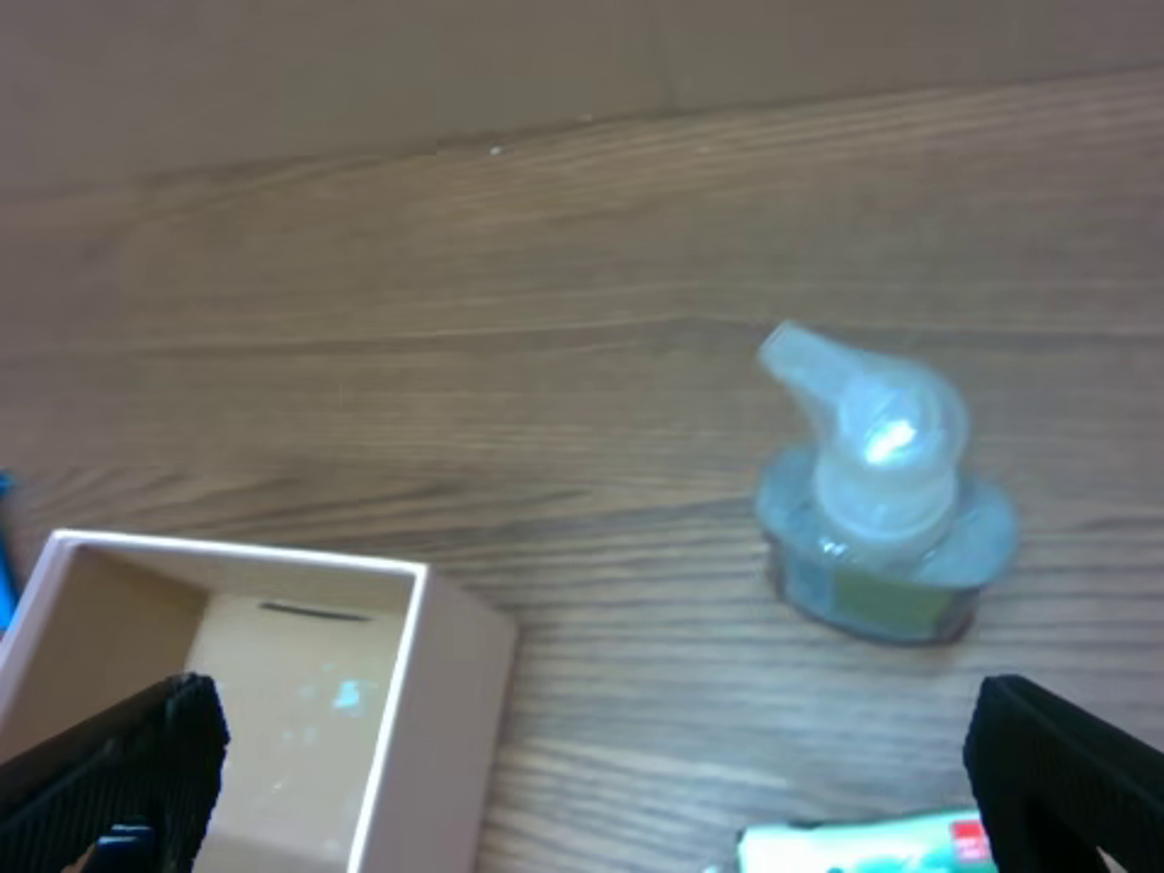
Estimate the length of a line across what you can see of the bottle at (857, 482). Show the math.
Actual span ~ 7.3 cm
Opposite edges: (762, 481), (995, 485)
Apparent span = sqrt((995 - 762)**2 + (485 - 481)**2) = 233 px
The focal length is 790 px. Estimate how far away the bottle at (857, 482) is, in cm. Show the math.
Distance from the camera = focal length * actual span / apparent span = 790 * 7.3 / 233 = 24.8 cm
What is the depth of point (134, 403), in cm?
51.5
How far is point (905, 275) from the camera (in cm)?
40.1
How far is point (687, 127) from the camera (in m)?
0.49
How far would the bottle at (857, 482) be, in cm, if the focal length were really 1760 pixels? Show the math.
Distance from the camera = focal length * actual span / apparent span = 1760 * 7.3 / 233 = 55.1 cm
